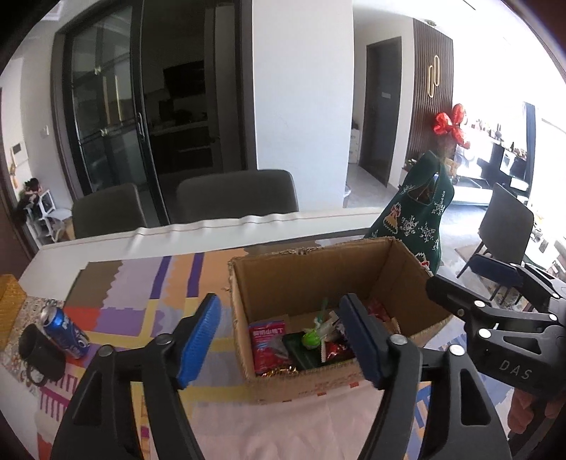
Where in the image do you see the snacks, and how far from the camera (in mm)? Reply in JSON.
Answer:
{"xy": [308, 343], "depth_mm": 279}

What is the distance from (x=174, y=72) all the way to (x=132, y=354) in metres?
3.621

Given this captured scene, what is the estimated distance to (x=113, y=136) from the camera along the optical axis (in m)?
1.066

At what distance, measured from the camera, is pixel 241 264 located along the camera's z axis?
0.834 feet

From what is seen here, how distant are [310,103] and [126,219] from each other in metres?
1.121

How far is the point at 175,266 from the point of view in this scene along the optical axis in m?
0.455

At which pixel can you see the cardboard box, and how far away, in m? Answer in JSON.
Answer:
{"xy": [311, 276], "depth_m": 0.292}

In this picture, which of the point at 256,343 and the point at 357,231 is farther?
the point at 357,231

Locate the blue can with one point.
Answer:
(65,331)

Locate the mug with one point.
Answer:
[39, 354]

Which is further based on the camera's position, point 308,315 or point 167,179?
point 167,179

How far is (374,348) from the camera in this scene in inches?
2.94

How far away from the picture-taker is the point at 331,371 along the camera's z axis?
0.157 m

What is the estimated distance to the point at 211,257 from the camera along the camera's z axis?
1.586 feet

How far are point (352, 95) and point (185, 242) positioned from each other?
1243 mm

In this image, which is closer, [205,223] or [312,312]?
[312,312]

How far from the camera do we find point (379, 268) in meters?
0.314

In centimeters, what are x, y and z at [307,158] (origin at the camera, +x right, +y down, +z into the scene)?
(17.2, -52.0, 130.0)

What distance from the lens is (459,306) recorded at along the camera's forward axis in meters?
0.089

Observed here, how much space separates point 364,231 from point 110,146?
1.688 metres

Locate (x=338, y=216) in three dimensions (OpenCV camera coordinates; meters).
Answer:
(0.172, -0.071, 0.623)

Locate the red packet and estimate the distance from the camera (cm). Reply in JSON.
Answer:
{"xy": [267, 341], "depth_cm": 29.0}
